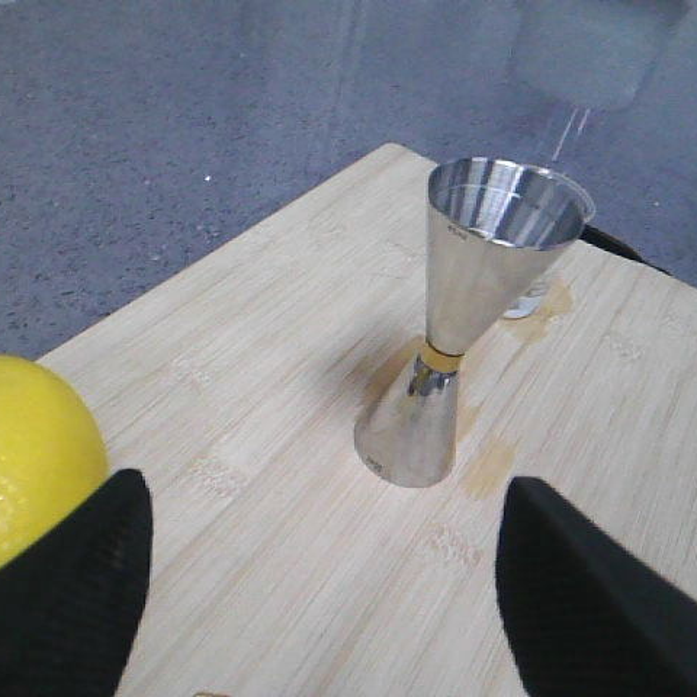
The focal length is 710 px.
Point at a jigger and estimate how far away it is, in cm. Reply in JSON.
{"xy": [503, 218], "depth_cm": 22.9}
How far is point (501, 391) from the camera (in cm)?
31.7
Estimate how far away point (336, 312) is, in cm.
33.6
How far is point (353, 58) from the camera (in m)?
0.609
